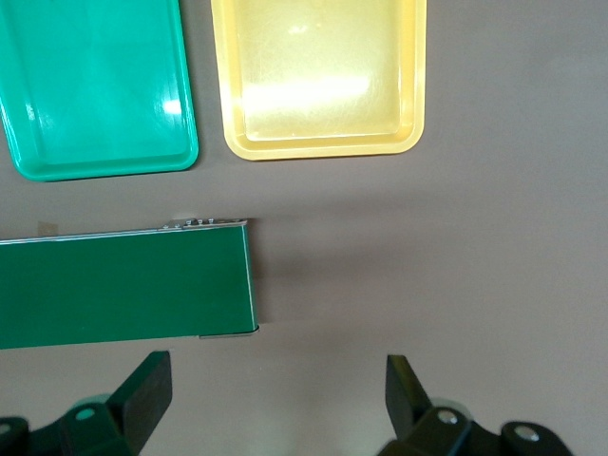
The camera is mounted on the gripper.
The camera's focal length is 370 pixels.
Prompt: Depth reading at point (591, 67)? (Unit: meters)
Response: The camera is 0.498 m from point (591, 67).

Prompt: Checking: how far is the long dark-green conveyor belt near (123, 285) from my camera right now? (Unit: meters)
Response: Roughly 0.489 m from the viewpoint.

Prompt: What's the depth to point (421, 63)? (Unit: meters)
Response: 0.468 m from the camera.

Prompt: Give the depth of point (164, 35) relative to the camera. (Unit: meters)
Response: 0.480 m from the camera.

Prompt: Find the depth of point (32, 390). (Unit: meters)
Response: Estimated at 0.605 m.

Prompt: Taking 0.9 m as the threshold, is point (579, 23) beyond it from the camera? (Y/N)
Response: N

Prompt: What's the distance from my viewpoint to point (225, 111)? (Unit: meters)
Response: About 0.482 m from the camera.

